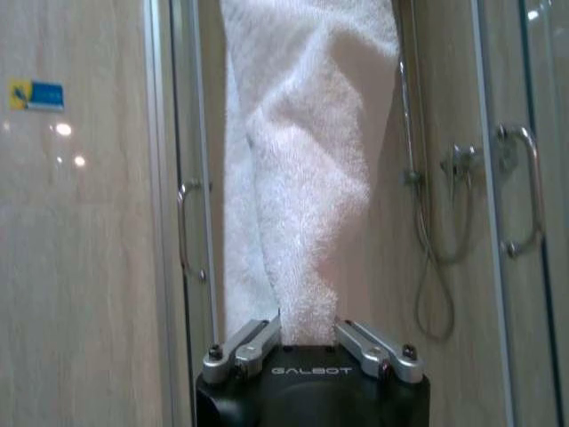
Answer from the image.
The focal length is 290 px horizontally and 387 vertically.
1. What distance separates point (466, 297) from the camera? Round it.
90 cm
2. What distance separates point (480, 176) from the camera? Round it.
85 cm
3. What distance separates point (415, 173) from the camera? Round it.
101 cm
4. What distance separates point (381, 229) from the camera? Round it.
118 cm
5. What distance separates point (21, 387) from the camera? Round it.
76 cm
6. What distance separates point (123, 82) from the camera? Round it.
93 cm
